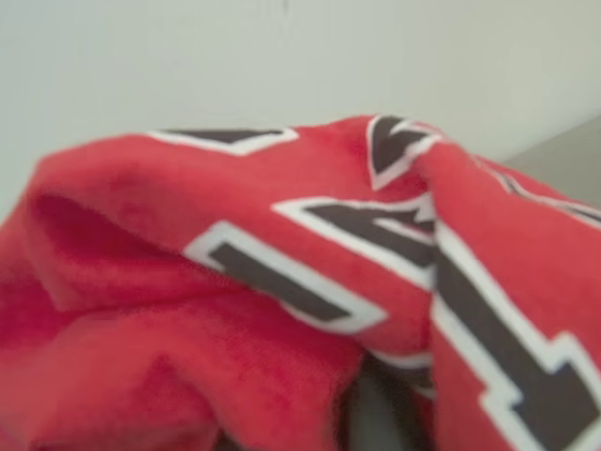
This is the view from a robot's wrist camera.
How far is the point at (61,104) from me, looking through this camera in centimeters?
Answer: 38.5
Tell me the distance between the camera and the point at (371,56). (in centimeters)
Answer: 49.4
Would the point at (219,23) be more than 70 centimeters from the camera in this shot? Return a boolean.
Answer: false
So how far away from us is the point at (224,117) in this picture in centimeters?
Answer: 44.8
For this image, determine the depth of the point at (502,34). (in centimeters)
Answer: 55.6
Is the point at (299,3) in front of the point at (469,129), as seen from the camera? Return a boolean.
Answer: true
